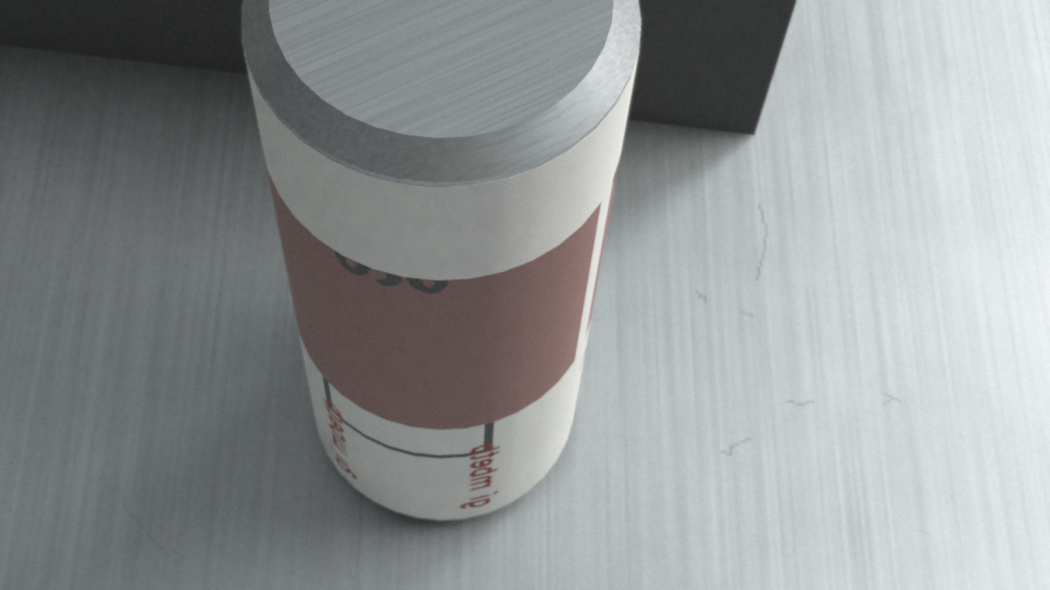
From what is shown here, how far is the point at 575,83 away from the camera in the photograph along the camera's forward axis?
0.197 meters

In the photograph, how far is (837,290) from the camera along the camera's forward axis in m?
0.338

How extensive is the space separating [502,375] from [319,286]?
0.035 meters

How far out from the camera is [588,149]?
202 mm

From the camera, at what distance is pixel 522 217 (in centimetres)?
20.6

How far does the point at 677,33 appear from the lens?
0.326 metres

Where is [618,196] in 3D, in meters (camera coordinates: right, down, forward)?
(0.021, -0.022, 0.346)

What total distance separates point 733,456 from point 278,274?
104 millimetres

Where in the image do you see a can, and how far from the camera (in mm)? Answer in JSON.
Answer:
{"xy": [442, 226], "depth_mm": 203}

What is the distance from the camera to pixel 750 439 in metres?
0.320

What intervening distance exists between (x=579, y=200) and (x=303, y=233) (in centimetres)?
4.1

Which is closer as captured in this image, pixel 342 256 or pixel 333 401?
pixel 342 256

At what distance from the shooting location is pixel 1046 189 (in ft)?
1.155

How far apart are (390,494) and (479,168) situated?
0.389 feet

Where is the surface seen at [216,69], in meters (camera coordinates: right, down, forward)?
(-0.071, -0.052, 0.357)

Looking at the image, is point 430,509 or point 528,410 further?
point 430,509

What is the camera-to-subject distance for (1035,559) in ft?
1.020

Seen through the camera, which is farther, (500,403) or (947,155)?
(947,155)
